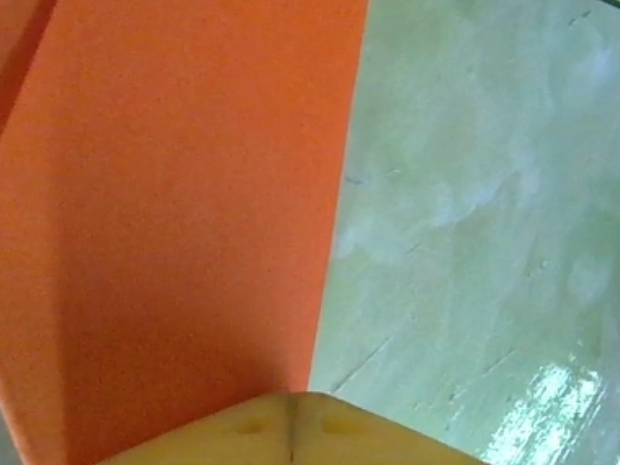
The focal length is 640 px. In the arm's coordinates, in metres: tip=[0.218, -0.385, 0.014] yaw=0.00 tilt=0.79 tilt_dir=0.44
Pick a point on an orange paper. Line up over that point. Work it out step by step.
Orange paper: at (138, 272)
Spot straight below the gripper: (292, 387)
Offset right in the picture ≈ -0.026 m
Offset up in the picture ≈ 0.025 m
Picture right, in the arm's axes = (cos(yaw), sin(yaw)) = (cos(0.00), sin(0.00)) = (1.000, 0.000)
Picture up, in the arm's axes = (-sin(yaw), cos(yaw)) = (0.000, 1.000)
Move = offset right · picture right + offset up · picture up = -0.026 · (1.000, 0.000) + 0.025 · (0.000, 1.000) = (-0.026, 0.025) m
Target = tip + move = (0.218, -0.385) + (-0.026, 0.025) = (0.192, -0.360) m
Length of the move = √((-0.026)² + 0.025²) = 0.036 m
Lined up already (within 0.02 m)? 0.036 ≥ 0.02, so no
